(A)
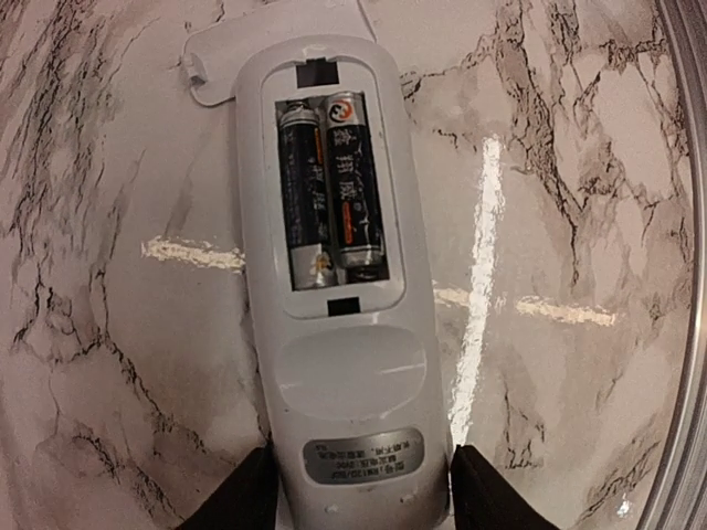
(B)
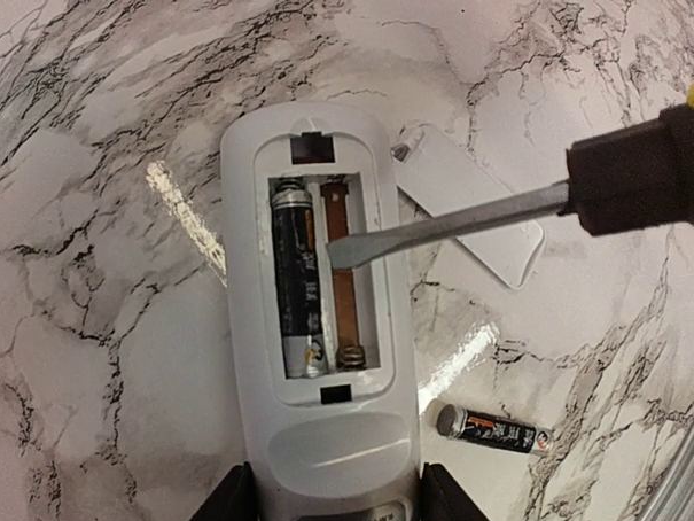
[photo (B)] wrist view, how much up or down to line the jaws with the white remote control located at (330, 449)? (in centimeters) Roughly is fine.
2 cm up
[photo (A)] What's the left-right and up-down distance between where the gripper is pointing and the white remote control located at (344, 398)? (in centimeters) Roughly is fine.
0 cm left; 3 cm up
